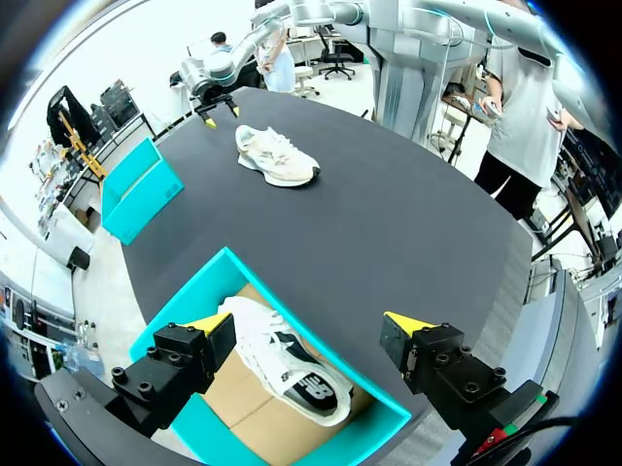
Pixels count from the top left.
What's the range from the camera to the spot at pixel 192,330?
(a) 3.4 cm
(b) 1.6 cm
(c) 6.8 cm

(c)

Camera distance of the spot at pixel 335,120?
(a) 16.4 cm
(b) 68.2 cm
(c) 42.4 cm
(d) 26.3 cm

(b)

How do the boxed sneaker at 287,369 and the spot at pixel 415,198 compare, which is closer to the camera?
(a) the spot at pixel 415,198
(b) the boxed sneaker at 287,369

(b)

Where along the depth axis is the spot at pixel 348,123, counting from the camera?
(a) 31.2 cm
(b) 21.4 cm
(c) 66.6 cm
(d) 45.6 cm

(c)

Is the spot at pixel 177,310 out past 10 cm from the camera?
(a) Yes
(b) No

(a)

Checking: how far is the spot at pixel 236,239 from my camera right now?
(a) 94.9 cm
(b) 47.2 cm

(b)

